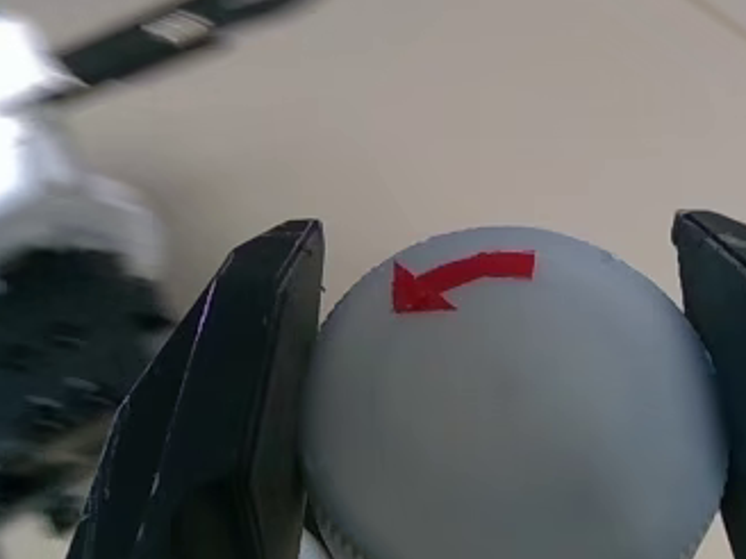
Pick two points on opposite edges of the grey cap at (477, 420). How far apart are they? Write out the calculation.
Physical size ≈ 4.7 cm
Edge pixels: (303, 420), (719, 420)
Size in pixels = 719 - 303 = 416 px
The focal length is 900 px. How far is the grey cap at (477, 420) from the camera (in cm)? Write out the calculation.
Distance = focal length · physical size / size in pixels = 900 · 4.7 / 416 = 10.2 cm
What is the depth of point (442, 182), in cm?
48.9
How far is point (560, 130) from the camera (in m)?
0.525
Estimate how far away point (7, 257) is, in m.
0.192
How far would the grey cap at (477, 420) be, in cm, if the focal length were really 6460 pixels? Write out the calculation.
Distance = focal length · physical size / size in pixels = 6460 · 4.7 / 416 = 73.0 cm
